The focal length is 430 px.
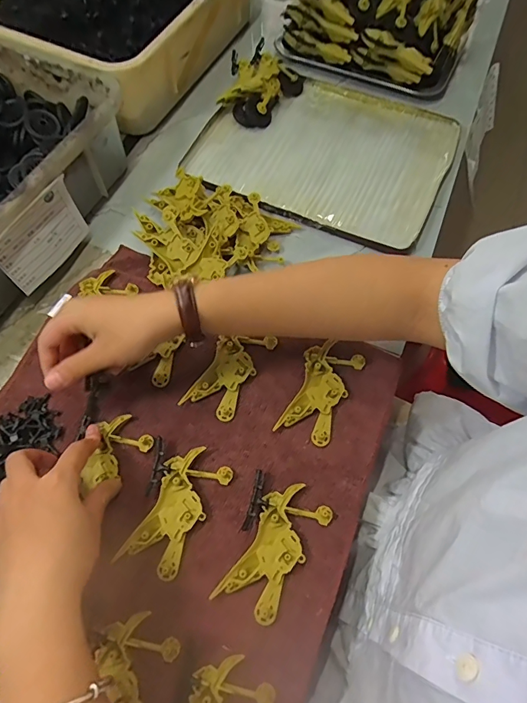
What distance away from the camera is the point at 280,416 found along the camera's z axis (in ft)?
1.278

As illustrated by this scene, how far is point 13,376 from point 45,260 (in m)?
0.121

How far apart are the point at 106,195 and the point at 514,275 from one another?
1.415ft

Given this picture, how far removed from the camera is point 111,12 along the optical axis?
583 mm

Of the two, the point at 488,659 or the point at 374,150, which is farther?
the point at 374,150

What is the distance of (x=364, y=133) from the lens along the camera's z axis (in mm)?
551

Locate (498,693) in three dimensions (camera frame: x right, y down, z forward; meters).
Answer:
(0.099, 0.144, 0.179)

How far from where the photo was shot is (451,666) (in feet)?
0.652

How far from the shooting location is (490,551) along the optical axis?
207 mm

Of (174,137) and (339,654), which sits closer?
(339,654)

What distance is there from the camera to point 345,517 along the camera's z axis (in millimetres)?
353

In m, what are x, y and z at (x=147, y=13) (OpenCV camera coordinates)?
(-0.164, -0.475, 0.598)

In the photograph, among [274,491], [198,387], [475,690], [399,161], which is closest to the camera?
[475,690]

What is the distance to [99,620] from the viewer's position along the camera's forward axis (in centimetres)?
31.2

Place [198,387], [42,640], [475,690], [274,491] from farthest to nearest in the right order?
[198,387] → [274,491] → [42,640] → [475,690]

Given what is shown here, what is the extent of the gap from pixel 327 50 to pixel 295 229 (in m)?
0.281

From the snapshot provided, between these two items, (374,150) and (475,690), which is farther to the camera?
(374,150)

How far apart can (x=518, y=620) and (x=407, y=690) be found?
3.14 inches

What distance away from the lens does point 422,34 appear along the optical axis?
540 mm

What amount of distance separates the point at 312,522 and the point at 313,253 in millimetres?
292

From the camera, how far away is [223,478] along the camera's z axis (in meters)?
0.363

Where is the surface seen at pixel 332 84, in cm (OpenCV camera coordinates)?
(9.5, -37.1, 59.2)

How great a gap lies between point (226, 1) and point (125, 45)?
0.152 meters
